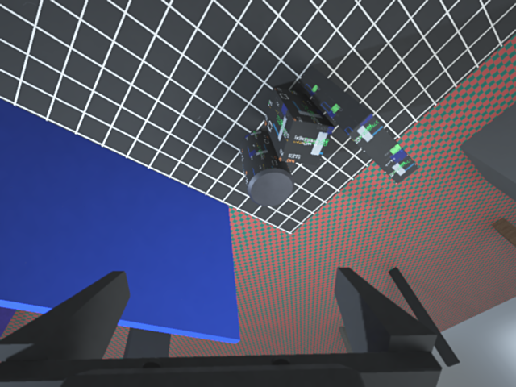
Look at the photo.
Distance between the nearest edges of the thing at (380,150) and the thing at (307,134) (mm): 5 millimetres
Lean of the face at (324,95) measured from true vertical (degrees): 0°
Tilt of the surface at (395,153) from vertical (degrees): 90°
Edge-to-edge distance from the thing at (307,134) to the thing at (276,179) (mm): 13 millimetres
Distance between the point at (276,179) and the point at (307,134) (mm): 72 millimetres
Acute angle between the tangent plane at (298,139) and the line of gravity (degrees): 90°
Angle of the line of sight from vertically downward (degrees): 40°
